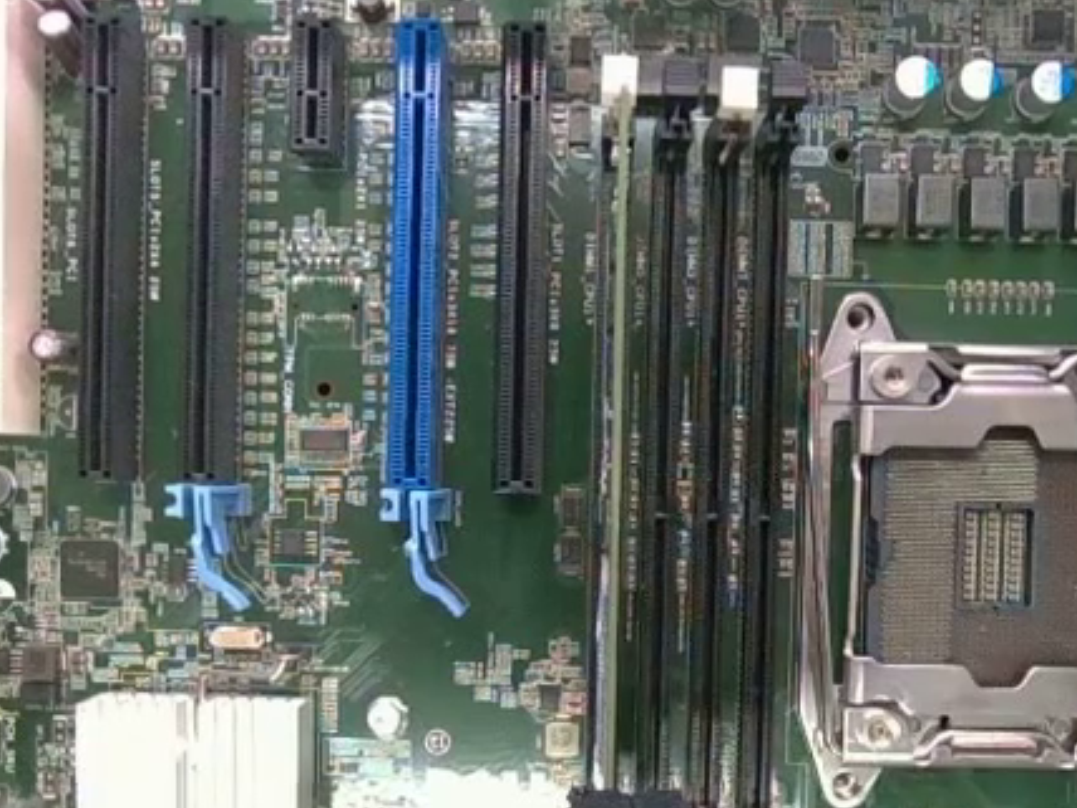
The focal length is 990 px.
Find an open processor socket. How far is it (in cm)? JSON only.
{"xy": [1010, 557], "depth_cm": 19.7}
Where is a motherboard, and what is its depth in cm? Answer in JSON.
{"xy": [338, 348], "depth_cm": 20.0}
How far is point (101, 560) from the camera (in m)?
0.201
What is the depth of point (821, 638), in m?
0.197
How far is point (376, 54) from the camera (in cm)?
19.8
